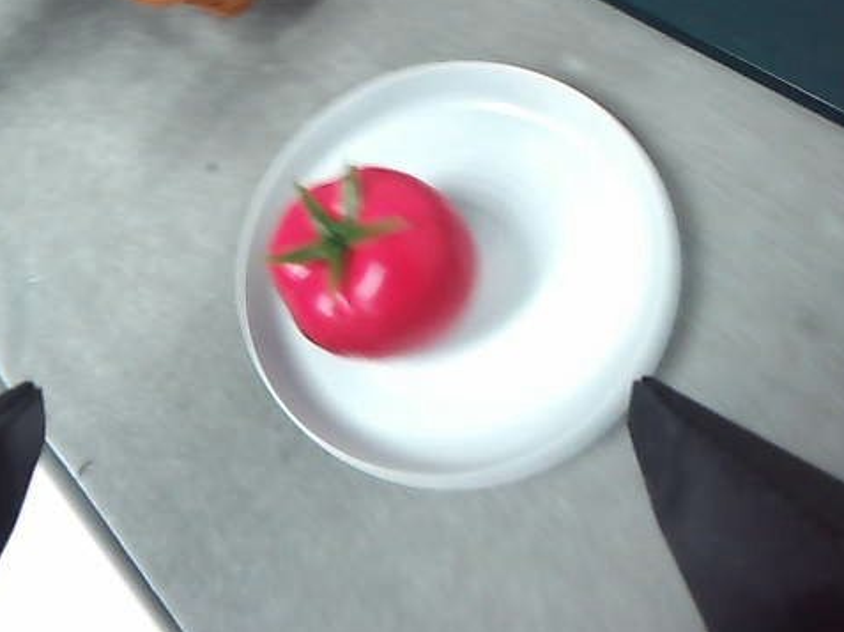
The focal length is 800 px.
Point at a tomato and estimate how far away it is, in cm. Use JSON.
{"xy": [370, 261], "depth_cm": 29.3}
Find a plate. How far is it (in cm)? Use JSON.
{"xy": [563, 202], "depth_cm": 34.1}
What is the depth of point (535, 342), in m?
0.324
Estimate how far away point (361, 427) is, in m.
0.333
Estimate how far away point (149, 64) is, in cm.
45.8
